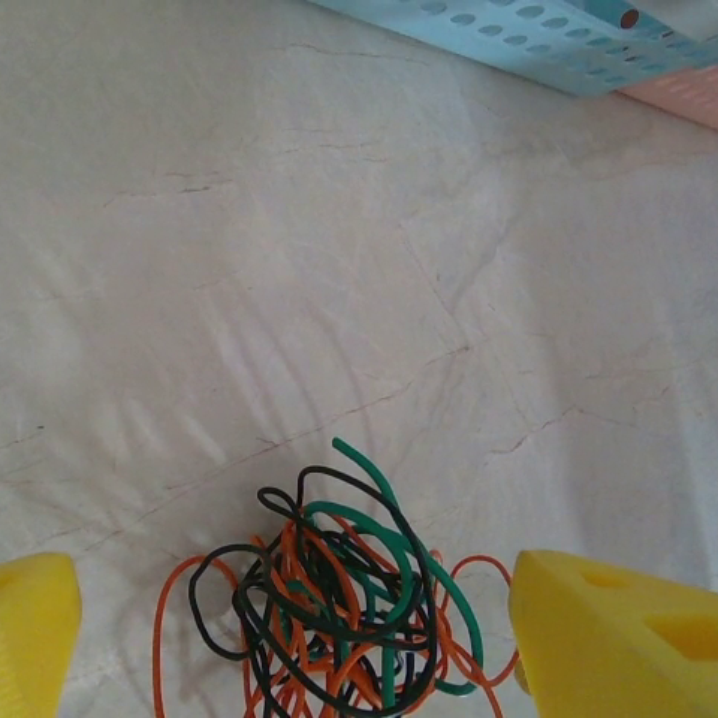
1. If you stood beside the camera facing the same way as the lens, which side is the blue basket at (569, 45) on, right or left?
right
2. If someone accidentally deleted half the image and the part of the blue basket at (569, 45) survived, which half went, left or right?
left
